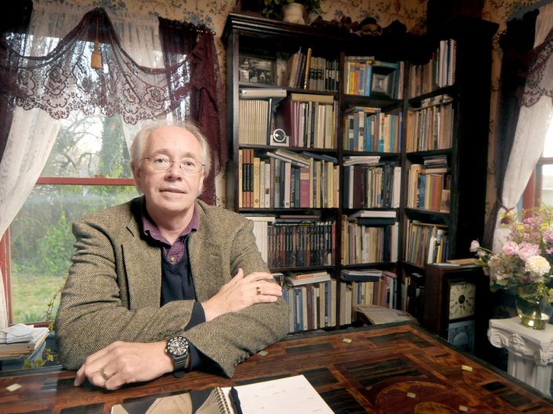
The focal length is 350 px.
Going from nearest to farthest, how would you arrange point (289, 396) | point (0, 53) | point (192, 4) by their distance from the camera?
point (289, 396), point (0, 53), point (192, 4)

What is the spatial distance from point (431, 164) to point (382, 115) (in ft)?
1.63

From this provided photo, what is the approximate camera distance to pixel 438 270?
6.74 ft

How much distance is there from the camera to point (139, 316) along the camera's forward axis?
3.12 ft

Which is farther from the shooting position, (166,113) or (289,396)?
(166,113)

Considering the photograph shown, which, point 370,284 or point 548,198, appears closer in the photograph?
point 548,198

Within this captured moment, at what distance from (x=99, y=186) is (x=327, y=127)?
1.60 m

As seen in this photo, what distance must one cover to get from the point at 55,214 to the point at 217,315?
1.78m

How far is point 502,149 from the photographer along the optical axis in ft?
7.11

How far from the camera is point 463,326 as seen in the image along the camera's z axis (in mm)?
2162

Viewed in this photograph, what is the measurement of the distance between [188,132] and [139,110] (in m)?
0.96

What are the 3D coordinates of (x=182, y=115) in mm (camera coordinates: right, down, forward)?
(-621, -604, 2286)

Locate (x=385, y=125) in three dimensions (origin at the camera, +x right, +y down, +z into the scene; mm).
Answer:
(801, -602, 2616)

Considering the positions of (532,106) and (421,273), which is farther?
(421,273)

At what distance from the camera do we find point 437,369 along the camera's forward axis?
0.86 meters

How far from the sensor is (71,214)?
2.28 m

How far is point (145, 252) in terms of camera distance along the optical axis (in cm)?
120

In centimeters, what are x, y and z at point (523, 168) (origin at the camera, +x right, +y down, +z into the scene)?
(142, -22, 207)

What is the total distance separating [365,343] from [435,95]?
6.54 feet

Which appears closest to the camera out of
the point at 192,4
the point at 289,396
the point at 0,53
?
the point at 289,396

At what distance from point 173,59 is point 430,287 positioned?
2142mm

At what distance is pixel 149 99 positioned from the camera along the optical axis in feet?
7.13

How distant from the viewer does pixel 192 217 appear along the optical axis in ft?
4.47
